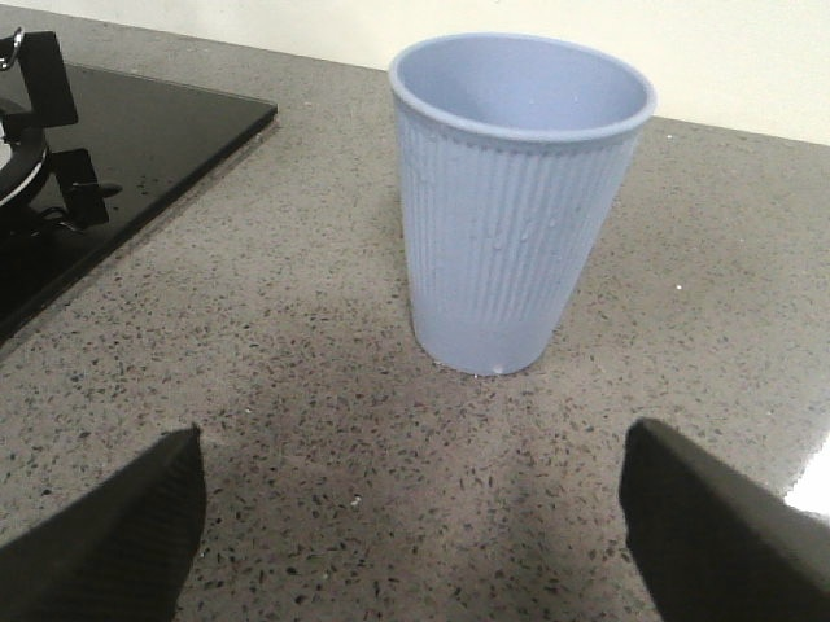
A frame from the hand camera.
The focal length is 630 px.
Input: What's the left/right, up/down, in/out move that gets the jaws onto the light blue ribbed cup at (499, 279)? Roughly is fine.
Output: 3 centimetres to the right, 1 centimetre up and 9 centimetres forward
